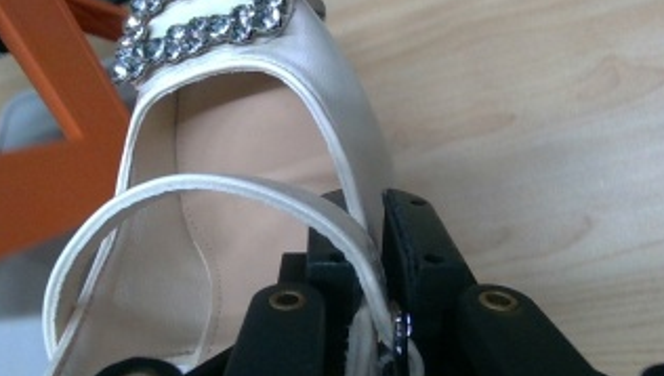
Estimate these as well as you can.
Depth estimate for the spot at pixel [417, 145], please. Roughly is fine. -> 24 cm
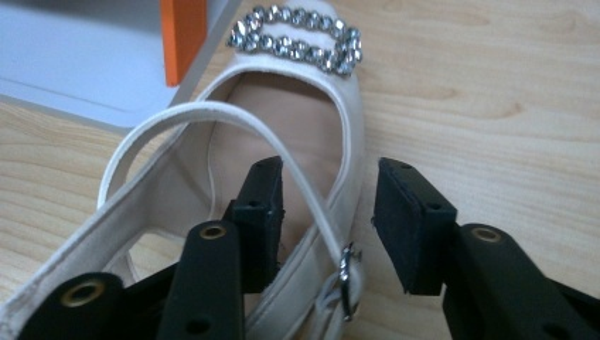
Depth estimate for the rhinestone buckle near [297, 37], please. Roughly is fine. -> 14 cm
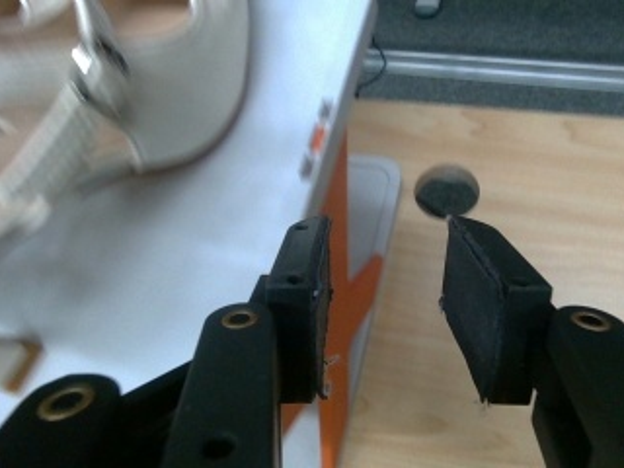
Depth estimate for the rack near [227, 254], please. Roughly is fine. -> 15 cm
